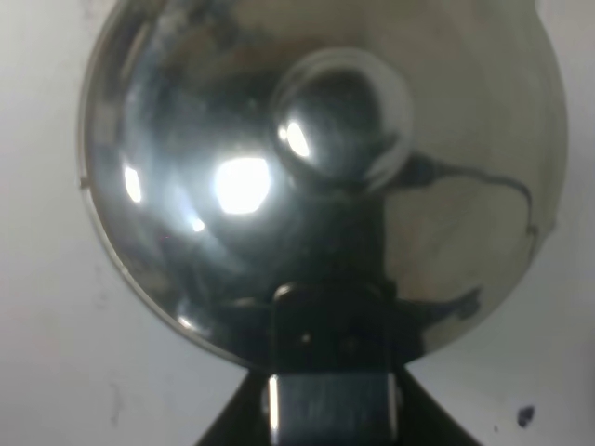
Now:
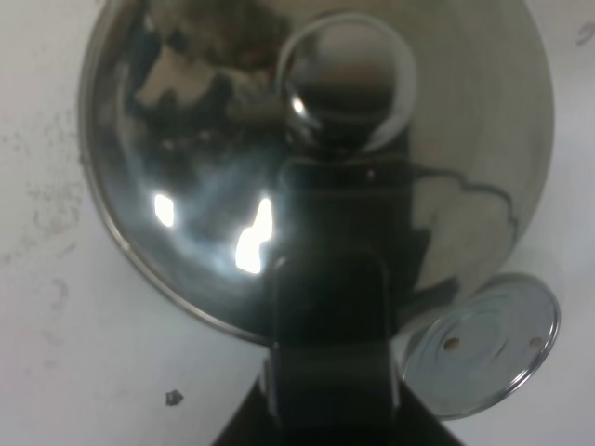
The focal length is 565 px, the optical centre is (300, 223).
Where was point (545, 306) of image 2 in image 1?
out of view
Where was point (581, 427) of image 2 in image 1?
out of view
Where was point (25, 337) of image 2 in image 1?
[224, 374]
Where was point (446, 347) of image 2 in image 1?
out of view
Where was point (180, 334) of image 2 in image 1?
hidden
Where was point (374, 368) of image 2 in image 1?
on the gripper
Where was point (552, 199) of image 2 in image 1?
out of view
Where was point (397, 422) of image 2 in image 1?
on the gripper
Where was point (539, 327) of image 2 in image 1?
out of view
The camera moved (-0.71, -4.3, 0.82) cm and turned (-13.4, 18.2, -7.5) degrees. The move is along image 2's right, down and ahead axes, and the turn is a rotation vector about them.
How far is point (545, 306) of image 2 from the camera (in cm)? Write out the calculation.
Same point in image 1: out of view, so can't triangulate
Depth ≈ 30.2 cm
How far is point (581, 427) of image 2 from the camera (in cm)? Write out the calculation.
Same point in image 1: out of view, so can't triangulate
Depth ≈ 40.3 cm
